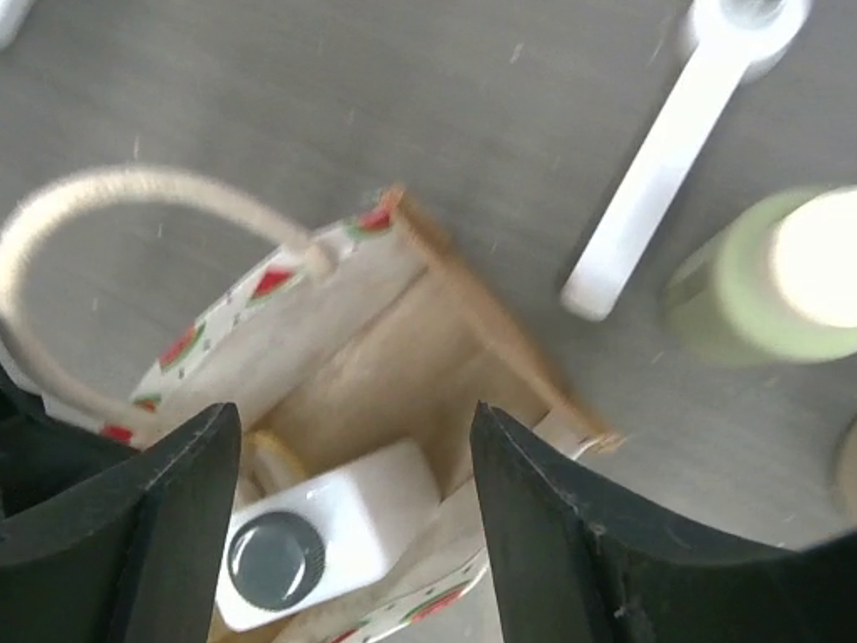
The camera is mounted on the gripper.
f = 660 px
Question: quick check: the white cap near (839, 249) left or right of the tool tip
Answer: Right.

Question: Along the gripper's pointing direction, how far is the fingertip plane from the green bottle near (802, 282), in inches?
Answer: 3.1 inches.

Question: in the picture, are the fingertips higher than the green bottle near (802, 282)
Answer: No.

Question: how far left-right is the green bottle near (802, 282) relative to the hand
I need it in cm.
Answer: 15.4 centimetres right.

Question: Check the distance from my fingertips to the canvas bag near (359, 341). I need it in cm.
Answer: 27.5 centimetres.

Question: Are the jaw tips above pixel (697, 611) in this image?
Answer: Yes.

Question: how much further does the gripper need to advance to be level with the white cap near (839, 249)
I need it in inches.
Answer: 3.3 inches.

